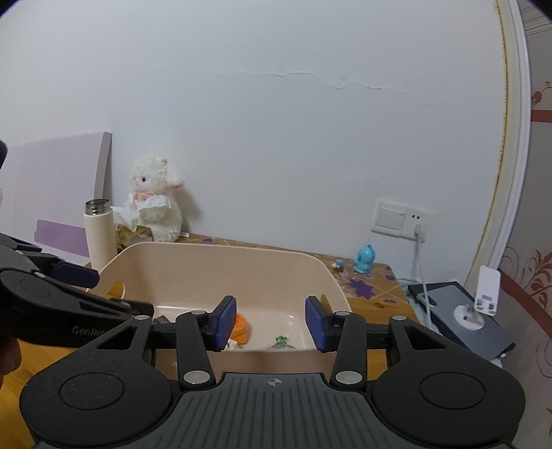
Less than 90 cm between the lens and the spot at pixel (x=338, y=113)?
yes
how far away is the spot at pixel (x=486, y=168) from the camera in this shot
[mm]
approximately 536 mm
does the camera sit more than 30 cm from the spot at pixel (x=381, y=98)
yes
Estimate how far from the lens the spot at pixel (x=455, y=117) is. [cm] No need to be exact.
approximately 50 cm
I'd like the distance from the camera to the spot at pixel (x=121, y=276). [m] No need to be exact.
approximately 0.31 m
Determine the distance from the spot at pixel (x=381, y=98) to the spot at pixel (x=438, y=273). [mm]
approximately 533 mm
